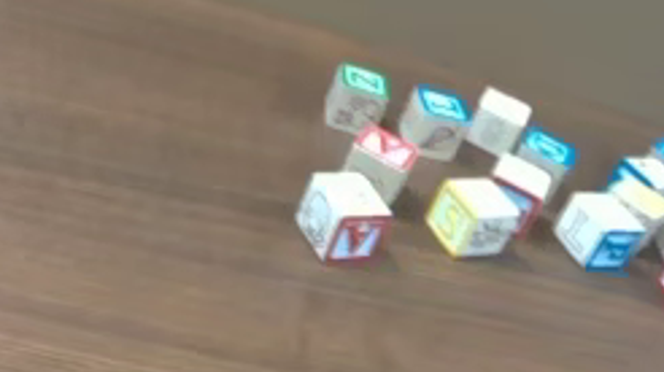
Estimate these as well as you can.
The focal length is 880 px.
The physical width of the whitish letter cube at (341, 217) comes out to forty-four millimetres.
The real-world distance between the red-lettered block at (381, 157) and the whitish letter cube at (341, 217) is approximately sixty-two millimetres.
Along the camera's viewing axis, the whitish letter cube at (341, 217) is four hundred one millimetres out.
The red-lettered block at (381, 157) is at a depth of four hundred fifty-four millimetres.
